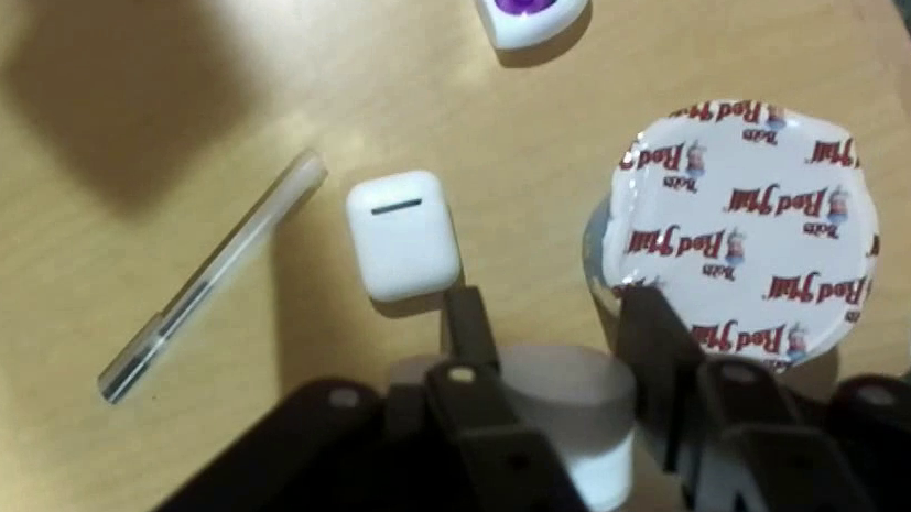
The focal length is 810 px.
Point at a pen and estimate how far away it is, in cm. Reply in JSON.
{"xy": [209, 279], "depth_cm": 36.3}
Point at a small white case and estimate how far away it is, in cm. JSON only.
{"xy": [404, 237], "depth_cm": 34.2}
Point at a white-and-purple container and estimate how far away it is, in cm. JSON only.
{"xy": [532, 1], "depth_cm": 34.7}
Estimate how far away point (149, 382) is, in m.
0.365
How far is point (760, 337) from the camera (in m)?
0.276
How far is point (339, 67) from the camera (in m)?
0.368
